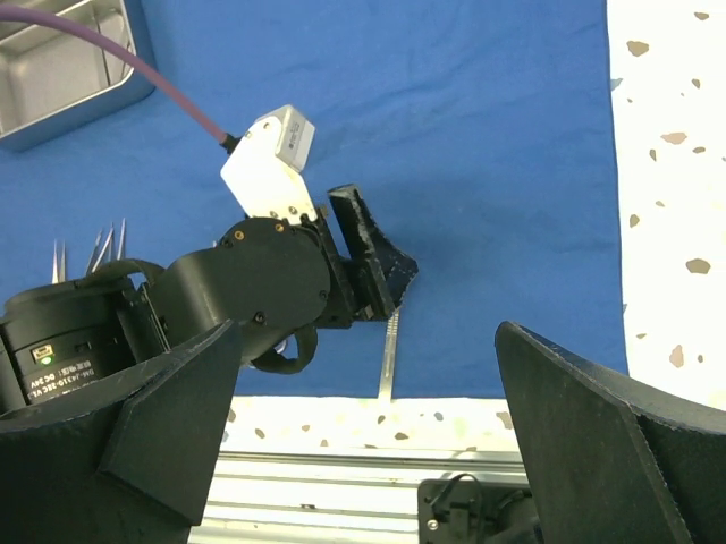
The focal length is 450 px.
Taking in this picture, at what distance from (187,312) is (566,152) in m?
0.354

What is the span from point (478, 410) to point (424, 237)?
0.558ft

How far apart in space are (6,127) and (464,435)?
0.646 metres

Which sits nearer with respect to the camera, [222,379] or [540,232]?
[222,379]

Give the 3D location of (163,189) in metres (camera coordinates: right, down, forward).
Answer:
(-0.230, -0.099, 0.491)

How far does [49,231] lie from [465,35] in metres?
0.514

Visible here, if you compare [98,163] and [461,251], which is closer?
[461,251]

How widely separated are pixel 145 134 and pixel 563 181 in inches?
17.54

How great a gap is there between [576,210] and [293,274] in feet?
0.970

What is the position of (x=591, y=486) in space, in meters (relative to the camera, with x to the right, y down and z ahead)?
(0.043, 0.040, 0.086)

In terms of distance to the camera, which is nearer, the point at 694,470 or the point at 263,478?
the point at 694,470

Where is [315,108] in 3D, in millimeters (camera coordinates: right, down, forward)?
(-57, -175, 455)

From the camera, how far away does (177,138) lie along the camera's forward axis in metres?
0.490

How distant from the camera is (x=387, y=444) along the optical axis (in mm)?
433

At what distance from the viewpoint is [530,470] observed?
11.9 centimetres

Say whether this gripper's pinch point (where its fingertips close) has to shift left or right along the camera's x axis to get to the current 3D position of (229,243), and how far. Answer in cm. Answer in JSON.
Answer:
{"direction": "left", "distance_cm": 6.1}

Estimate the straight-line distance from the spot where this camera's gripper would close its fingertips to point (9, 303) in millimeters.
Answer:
181

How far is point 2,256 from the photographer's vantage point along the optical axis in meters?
0.536

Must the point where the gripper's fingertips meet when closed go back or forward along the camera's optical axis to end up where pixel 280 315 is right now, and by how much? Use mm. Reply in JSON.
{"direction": "forward", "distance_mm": 51}

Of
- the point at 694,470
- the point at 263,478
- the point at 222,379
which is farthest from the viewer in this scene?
the point at 263,478

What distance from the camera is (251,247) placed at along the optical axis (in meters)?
0.197

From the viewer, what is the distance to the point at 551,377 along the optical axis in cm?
10.4

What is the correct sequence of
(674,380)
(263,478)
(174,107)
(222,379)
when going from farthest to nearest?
(174,107)
(263,478)
(674,380)
(222,379)

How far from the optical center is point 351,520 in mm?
438

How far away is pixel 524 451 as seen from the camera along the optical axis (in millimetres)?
123

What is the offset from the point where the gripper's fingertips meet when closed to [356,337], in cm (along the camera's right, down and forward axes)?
(-1.4, 3.9, 28.9)

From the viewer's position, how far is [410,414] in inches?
16.89
